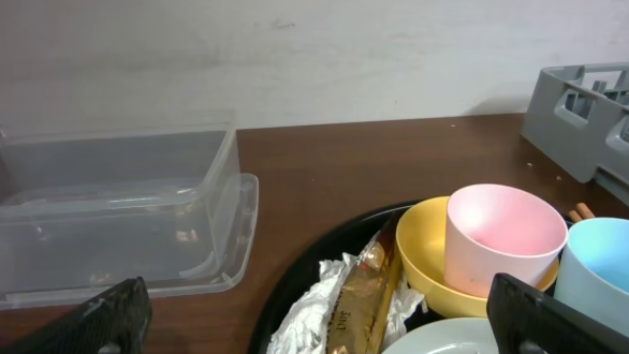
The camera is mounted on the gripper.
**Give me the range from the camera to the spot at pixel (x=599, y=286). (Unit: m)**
Approximately 0.193 m.

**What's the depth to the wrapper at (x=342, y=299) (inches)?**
Looks like 10.3 in.

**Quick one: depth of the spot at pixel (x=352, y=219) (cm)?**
It's about 36.1 cm away.

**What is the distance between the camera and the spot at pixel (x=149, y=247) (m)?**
About 0.290 m from the camera.

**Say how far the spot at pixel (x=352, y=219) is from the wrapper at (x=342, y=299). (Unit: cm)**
My estimate is 11.2 cm.

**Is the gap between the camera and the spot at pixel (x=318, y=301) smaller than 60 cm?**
Yes

